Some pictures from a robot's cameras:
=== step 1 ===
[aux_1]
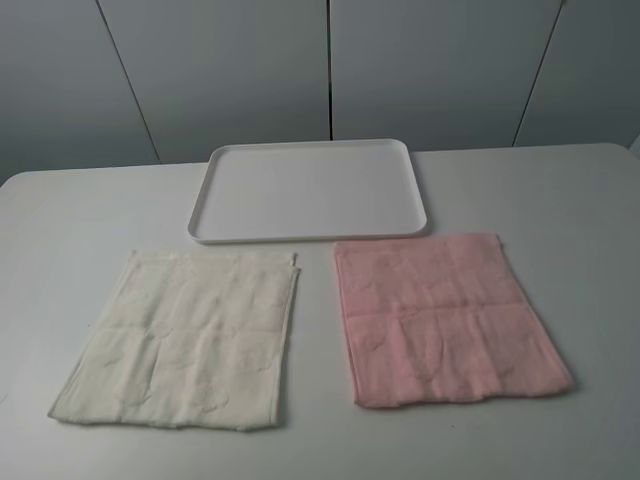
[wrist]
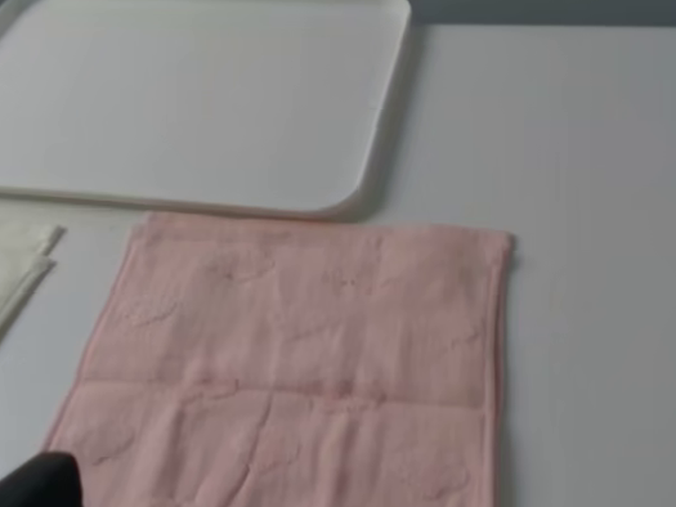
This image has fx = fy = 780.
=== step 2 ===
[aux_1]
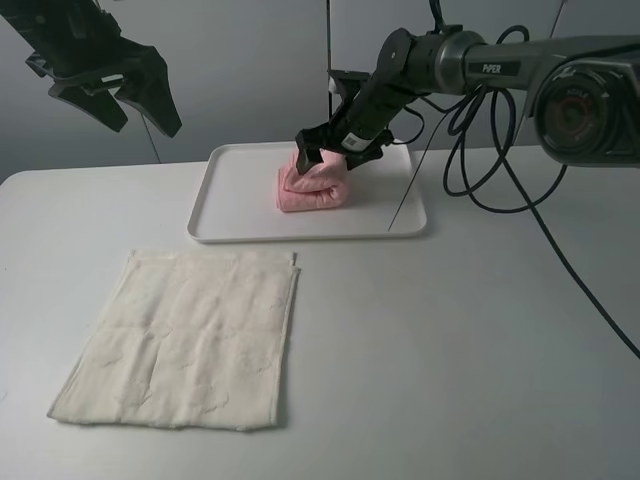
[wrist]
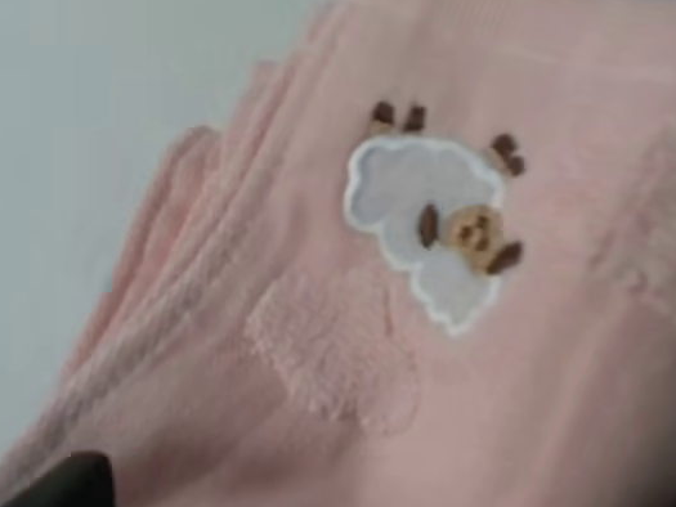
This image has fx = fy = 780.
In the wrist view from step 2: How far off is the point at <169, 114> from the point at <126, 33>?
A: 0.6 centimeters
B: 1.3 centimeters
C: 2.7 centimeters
C
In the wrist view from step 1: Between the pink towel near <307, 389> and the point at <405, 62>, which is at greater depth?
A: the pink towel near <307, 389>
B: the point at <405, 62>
B
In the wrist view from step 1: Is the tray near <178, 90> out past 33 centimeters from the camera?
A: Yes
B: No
A
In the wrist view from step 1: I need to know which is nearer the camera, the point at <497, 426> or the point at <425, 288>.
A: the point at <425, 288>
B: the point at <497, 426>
B
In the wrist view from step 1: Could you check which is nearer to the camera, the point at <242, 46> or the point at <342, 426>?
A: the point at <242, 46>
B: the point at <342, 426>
B
